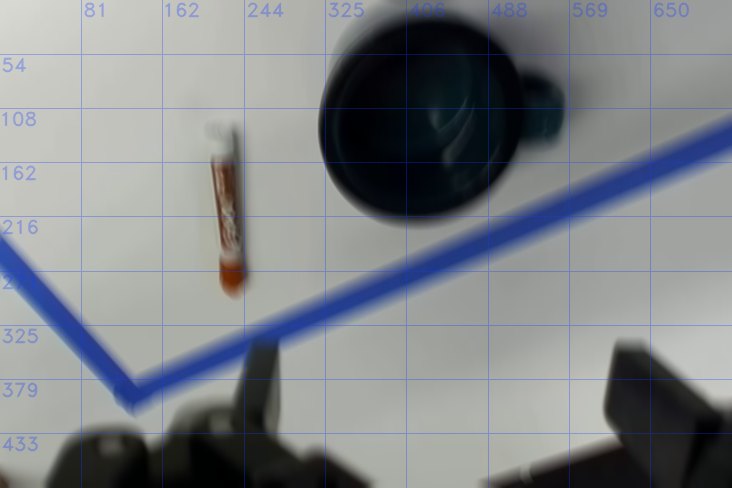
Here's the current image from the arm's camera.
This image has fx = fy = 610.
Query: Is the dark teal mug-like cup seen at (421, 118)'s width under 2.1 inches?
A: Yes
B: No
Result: B
